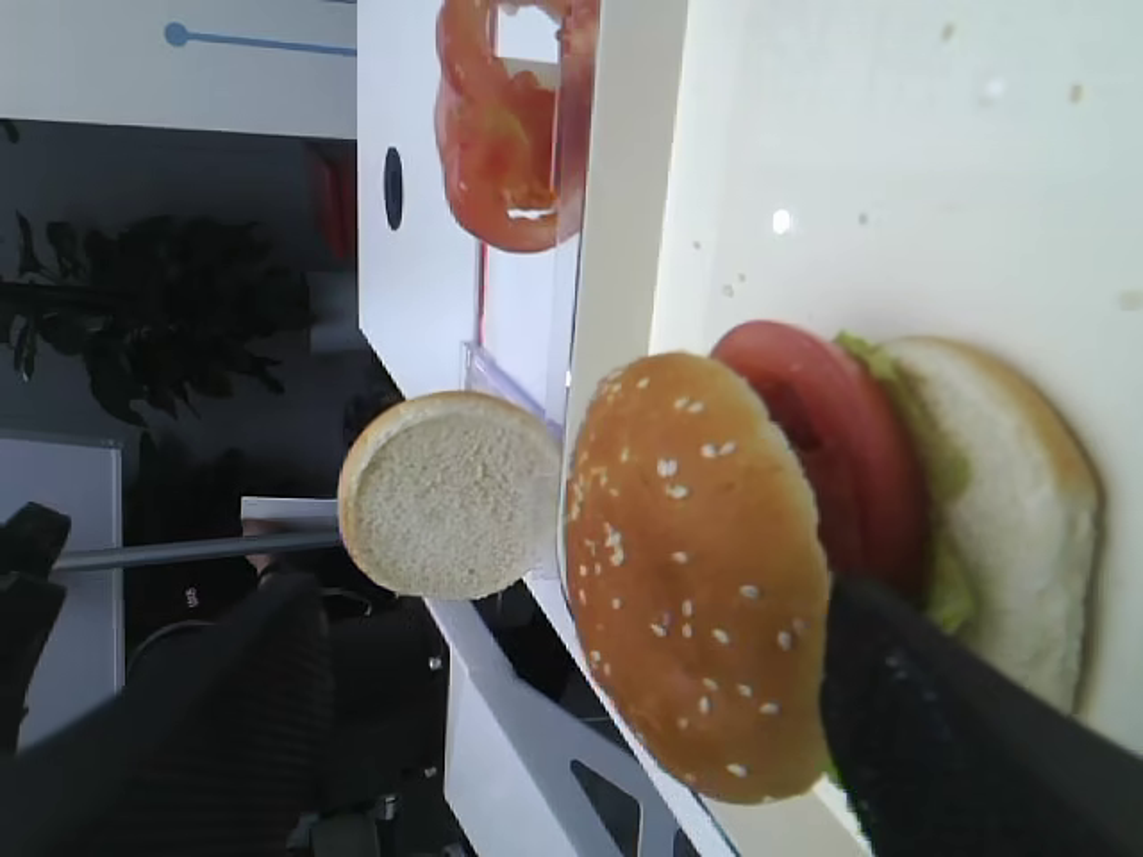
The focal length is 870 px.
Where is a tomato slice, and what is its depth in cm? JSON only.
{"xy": [822, 447], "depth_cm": 15.7}
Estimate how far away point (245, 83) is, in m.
1.267
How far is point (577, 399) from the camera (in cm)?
29.2
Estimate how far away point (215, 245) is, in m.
2.884
